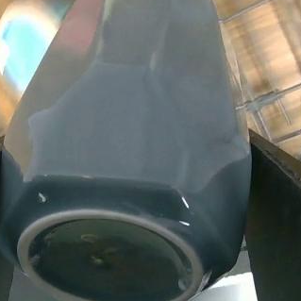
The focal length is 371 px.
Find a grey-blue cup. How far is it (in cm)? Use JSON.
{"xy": [126, 117], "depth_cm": 10.4}
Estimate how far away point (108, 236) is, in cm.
9.8
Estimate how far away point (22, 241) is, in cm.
10.1
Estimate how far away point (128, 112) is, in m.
0.105
